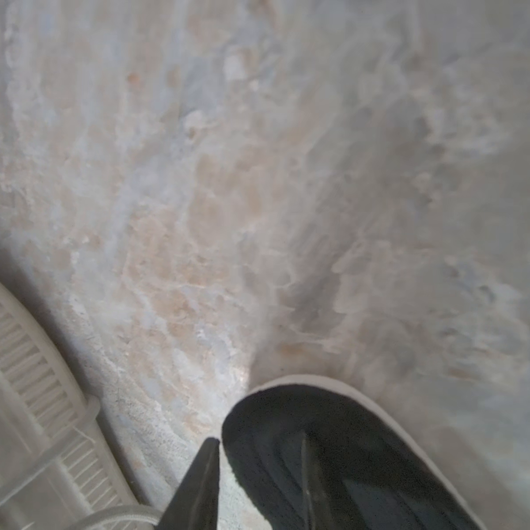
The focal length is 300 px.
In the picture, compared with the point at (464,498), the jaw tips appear higher.
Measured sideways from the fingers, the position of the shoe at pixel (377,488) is 3.5cm right.
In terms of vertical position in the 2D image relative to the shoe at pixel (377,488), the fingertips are further up.
